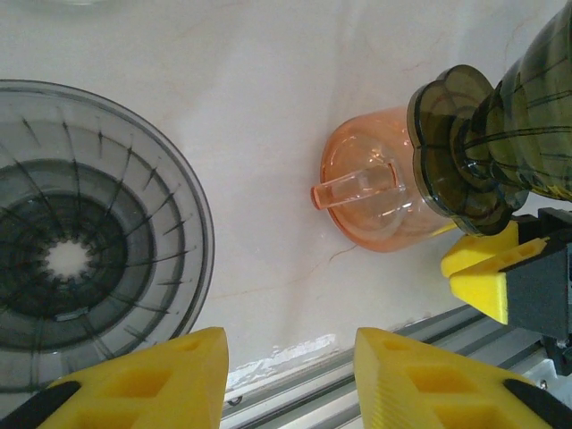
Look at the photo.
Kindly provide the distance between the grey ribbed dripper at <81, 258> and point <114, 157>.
about 7.2 cm
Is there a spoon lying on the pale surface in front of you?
No, there's no spoon in view.
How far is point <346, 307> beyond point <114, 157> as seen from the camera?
about 11.0 cm
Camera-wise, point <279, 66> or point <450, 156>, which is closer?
point <450, 156>
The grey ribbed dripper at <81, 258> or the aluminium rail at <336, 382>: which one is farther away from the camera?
the aluminium rail
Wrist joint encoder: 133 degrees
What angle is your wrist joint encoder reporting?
My wrist joint encoder is reporting 133 degrees.
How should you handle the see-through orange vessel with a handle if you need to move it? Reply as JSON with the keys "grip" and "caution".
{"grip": "hold it gently by the handle or around the body", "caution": "it may be breakable, so avoid squeezing hard or knocking it"}
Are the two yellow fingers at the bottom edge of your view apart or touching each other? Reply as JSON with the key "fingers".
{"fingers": "apart"}
